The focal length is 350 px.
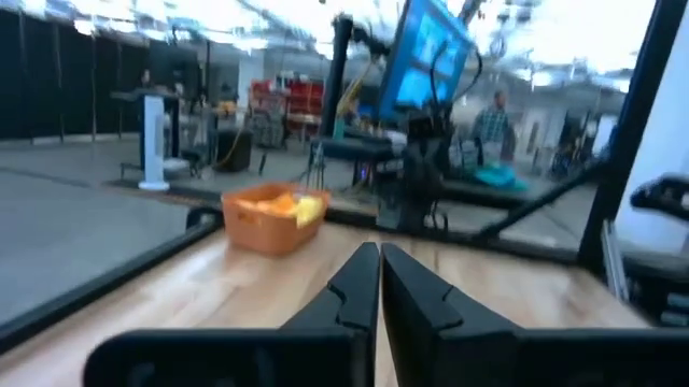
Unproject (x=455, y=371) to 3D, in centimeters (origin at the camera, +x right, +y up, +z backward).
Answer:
(1.5, -2.5, -4.9)

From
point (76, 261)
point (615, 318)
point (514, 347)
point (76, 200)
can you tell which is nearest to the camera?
point (514, 347)

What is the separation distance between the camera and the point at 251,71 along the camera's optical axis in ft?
13.004

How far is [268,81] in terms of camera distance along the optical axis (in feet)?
13.002

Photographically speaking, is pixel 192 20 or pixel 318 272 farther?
pixel 192 20

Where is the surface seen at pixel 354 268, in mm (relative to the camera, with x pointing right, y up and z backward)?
(2, -17, -85)

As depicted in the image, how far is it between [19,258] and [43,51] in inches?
110.55

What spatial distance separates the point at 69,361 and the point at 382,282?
335 mm

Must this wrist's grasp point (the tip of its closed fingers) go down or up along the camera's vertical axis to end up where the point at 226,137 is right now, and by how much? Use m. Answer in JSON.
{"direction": "up", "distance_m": 0.638}

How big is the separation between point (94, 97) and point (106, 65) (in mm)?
393

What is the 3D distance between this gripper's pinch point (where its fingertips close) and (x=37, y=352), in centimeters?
34.9

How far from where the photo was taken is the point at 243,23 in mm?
3868

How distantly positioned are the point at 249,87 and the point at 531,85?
293.8 centimetres

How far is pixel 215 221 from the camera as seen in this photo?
0.588 metres

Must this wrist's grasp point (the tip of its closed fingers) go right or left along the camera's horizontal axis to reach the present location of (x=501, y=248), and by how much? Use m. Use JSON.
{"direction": "right", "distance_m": 0.272}

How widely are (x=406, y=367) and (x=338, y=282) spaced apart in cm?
2.3

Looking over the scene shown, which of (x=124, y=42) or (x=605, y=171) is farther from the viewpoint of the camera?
(x=124, y=42)

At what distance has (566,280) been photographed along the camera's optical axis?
54.7cm

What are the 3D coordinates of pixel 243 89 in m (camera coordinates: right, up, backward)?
(-1.192, 1.236, -3.999)

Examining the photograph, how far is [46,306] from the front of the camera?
34.6 cm

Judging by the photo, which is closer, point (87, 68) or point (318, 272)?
point (318, 272)

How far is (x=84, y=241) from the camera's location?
2078 millimetres

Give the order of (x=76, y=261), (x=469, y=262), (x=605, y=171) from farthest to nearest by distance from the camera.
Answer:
(x=76, y=261) > (x=605, y=171) > (x=469, y=262)

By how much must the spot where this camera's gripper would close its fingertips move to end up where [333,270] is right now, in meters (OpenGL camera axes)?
(-0.030, -0.084, -0.380)

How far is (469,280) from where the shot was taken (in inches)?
20.09

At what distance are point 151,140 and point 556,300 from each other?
10.714 ft

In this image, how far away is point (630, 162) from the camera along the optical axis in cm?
64.8
